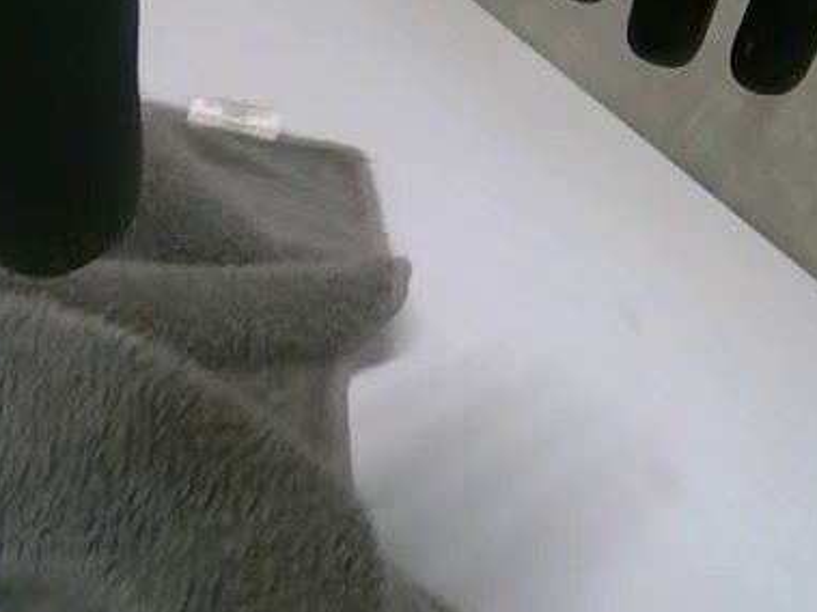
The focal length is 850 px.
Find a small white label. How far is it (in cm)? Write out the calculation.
Pixel: (231, 113)
Endpoints: (188, 106), (282, 127)
Size in the image = sqrt((282 - 188)^2 + (127 - 106)^2) = 96 px
Actual size: about 5.2 cm
Distance from the camera = focal length * actual size / size in the image = 850 * 5.2 / 96 = 46.0 cm
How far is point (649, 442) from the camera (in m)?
0.40
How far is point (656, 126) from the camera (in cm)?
73.5
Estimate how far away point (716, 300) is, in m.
0.55
